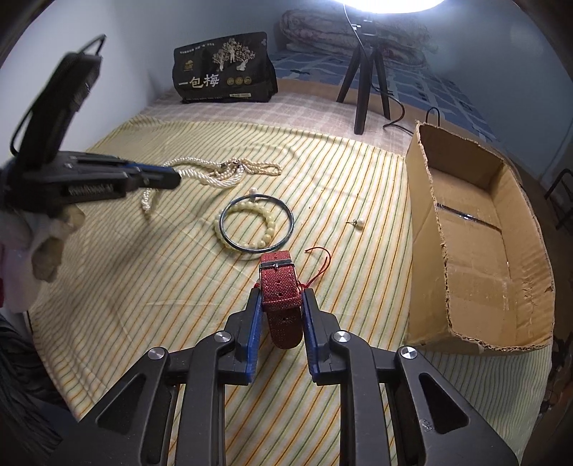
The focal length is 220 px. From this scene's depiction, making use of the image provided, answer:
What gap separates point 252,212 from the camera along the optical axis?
8.78 inches

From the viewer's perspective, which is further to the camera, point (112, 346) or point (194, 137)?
point (194, 137)

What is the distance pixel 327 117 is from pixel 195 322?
35.9 cm

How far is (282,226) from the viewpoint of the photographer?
0.694ft

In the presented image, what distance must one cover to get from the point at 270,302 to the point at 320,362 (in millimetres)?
42

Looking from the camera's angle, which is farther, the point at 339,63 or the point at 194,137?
the point at 339,63

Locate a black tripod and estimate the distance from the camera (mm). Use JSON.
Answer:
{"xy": [365, 82], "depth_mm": 267}

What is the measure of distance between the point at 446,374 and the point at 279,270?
0.570ft

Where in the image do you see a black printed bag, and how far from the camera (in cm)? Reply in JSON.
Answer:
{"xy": [224, 72], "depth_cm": 34.9}

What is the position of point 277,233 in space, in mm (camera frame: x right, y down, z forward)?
(-4, -4, 208)

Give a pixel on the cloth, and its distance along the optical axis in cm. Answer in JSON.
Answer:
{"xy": [143, 287], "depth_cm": 18.2}

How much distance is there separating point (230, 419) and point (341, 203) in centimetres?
22.5

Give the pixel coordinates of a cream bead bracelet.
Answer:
(267,222)

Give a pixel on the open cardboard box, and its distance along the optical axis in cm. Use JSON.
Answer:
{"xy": [466, 251], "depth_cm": 17.7}

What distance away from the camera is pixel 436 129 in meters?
0.209

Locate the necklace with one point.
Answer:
[222,176]

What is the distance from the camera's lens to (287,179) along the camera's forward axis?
0.810 feet

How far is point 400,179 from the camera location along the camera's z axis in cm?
24.2

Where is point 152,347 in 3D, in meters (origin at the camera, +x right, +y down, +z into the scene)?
(-0.113, 0.095, 0.151)

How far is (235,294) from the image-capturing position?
17.7 cm

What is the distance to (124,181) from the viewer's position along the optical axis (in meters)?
0.110

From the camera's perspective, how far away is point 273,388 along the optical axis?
0.443 feet

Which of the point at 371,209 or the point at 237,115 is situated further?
the point at 237,115
